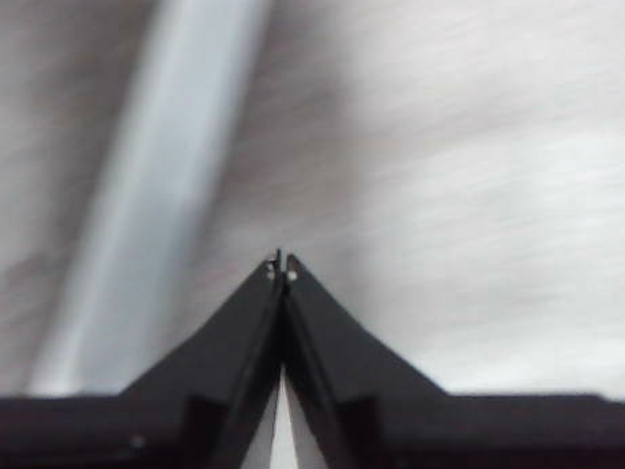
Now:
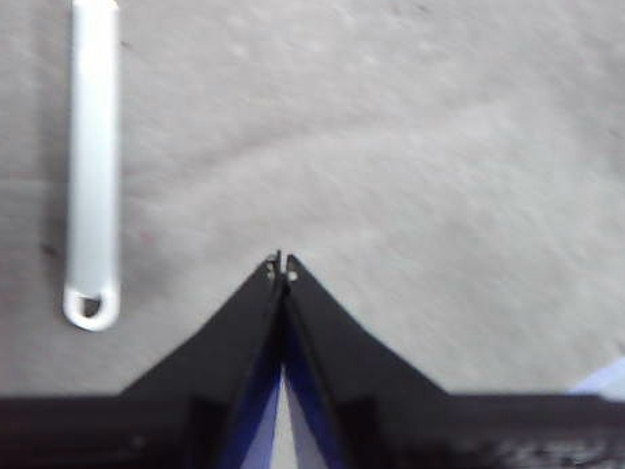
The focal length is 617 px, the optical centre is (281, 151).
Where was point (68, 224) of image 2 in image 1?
[88, 222]
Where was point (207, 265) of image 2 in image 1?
hidden
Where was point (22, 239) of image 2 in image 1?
out of view
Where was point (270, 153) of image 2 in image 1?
[494, 150]
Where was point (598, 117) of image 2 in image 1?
out of view
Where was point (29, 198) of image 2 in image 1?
[25, 153]
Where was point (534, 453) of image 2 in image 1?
on the gripper
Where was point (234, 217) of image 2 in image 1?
[400, 267]
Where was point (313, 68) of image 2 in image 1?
out of view
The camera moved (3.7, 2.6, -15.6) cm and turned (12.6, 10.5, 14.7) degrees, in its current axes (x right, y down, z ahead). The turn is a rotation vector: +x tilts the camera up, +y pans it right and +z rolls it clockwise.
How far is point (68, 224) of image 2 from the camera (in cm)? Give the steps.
Match in image 1: (88, 222)
Lens distortion: small
With the camera's turn undone = (88, 222) rotated by (-12.6, -10.5, -14.7) degrees = (-14, 447)
Parallax in y = 447 - 224 = 223 px
Pixels from centre = 447 - 151 = 296 px
Depth = (focal length * move down - pixels from centre * move ahead) / parallax = (617 * 2.6 - 296 * (-15.6)) / 223 = (1604.2 - (-4617.6)) / 223 = 6221.8 / 223 = 27.9 cm
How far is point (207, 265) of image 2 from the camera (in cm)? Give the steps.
Match in image 1: hidden, so can't triangulate
Depth by eye: about 29.4 cm
